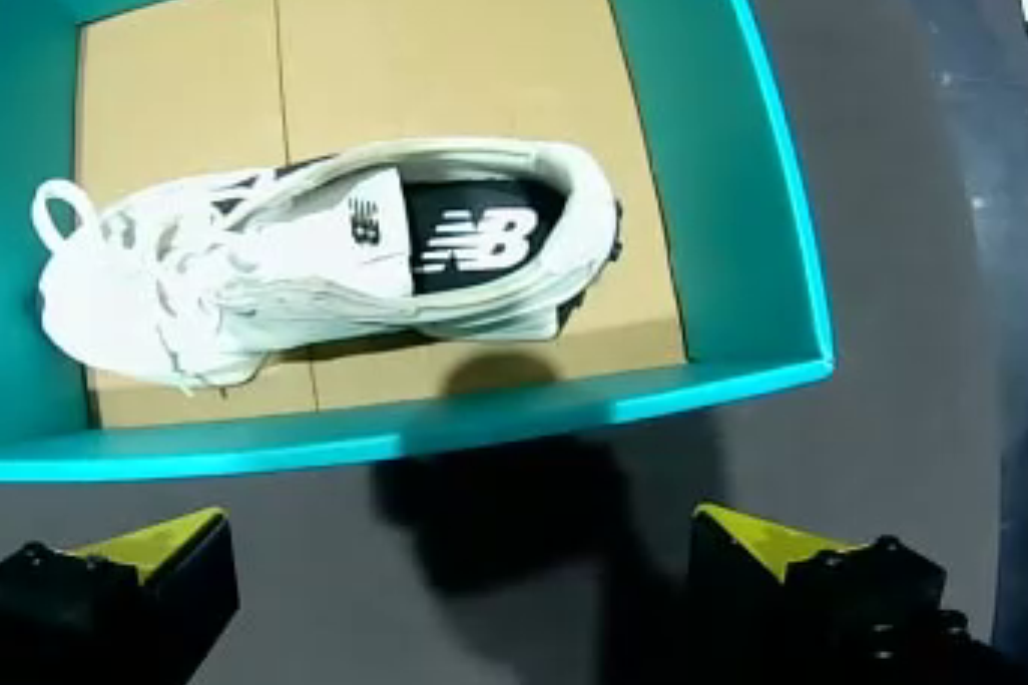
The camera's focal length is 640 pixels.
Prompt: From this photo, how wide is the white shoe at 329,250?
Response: 0.075 m.

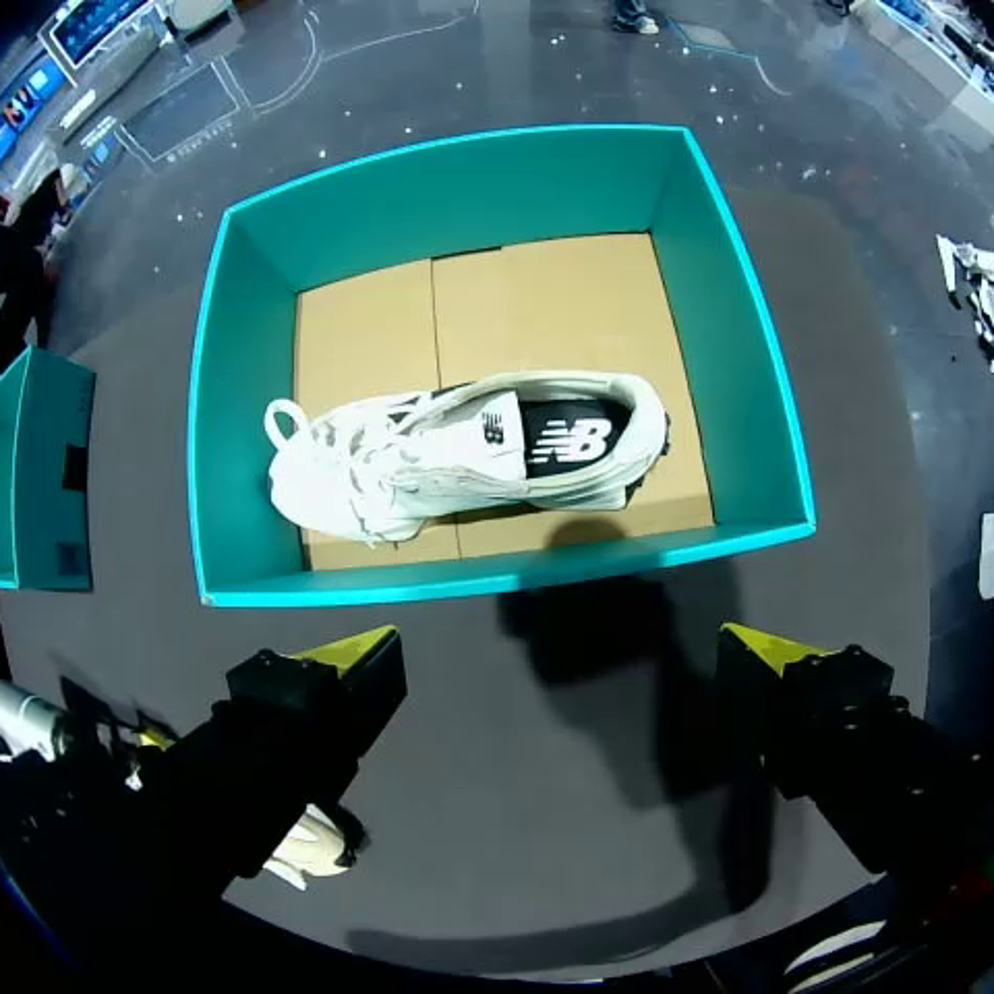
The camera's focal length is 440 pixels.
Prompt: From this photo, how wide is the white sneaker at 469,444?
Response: 0.074 m.

